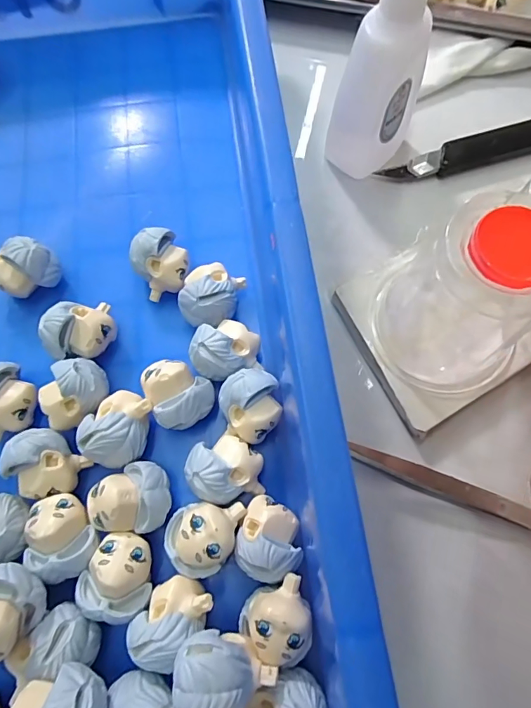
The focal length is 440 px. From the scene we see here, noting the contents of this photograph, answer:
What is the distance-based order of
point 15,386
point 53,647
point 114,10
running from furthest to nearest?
point 114,10 → point 15,386 → point 53,647

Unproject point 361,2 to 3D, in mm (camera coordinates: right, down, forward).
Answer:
(51, -187, 233)

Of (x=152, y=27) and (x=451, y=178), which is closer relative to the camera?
(x=451, y=178)

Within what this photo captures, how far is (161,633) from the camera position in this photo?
0.448ft

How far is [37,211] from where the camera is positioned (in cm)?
21.3

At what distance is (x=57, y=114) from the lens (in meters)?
0.228

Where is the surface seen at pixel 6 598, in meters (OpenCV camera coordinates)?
(-0.078, 0.073, 0.132)

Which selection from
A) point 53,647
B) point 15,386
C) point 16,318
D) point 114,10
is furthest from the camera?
point 114,10

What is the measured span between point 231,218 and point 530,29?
0.605 feet

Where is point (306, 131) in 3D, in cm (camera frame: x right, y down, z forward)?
(2.2, -11.9, 23.5)

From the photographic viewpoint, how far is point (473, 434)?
18.2cm

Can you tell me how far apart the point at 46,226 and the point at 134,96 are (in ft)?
0.285

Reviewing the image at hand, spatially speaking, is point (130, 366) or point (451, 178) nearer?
point (130, 366)

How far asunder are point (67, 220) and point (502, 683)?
256mm

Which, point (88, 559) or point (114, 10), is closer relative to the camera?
point (88, 559)

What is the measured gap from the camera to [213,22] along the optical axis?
248 millimetres

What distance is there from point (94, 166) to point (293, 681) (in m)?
0.230

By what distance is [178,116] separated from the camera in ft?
0.752

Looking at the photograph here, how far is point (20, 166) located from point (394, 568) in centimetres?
24.9

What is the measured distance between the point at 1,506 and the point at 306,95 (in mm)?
243

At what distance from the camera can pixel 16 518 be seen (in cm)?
15.3

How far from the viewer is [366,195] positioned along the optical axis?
0.219 metres

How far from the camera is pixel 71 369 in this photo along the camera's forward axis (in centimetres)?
16.3
